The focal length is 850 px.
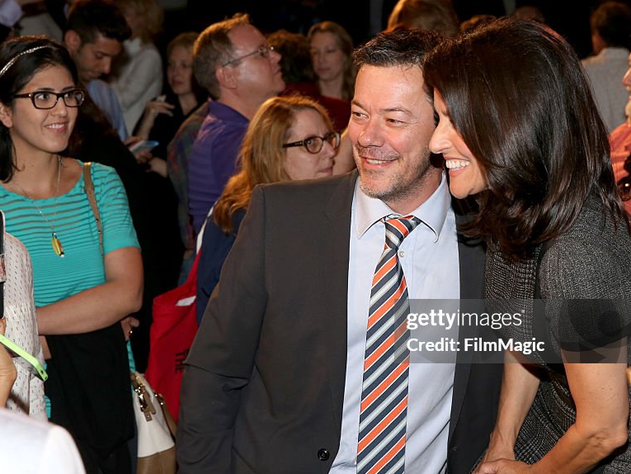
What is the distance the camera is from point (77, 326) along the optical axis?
9.02 ft

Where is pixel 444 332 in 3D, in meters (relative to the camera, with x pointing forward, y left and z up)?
(2.32, -0.35, -0.26)

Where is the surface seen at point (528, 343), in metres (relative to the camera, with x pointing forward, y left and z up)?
(2.06, -0.51, -0.25)

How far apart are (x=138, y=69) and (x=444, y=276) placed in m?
5.25

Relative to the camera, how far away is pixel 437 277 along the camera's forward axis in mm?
2363

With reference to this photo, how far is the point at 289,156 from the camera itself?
11.4 ft

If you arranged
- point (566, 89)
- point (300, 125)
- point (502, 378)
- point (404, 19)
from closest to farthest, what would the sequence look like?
1. point (566, 89)
2. point (502, 378)
3. point (300, 125)
4. point (404, 19)

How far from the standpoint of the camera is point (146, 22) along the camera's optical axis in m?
7.22

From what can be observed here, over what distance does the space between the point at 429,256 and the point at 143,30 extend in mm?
5465

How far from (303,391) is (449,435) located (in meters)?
0.42

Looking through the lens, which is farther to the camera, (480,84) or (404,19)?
(404,19)

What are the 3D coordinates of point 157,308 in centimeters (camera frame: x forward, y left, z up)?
(322, 59, -27)

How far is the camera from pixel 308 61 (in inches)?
222

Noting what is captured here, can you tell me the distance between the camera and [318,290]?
2249 mm

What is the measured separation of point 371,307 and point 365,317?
3 cm

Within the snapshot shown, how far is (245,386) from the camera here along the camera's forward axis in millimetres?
2367

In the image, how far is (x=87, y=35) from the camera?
199 inches

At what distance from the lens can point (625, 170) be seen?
4.10 metres

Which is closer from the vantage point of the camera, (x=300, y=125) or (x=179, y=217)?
(x=300, y=125)

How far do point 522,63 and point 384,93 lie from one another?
51cm

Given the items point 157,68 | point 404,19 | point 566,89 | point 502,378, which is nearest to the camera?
point 566,89

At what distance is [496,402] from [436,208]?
1.85 ft
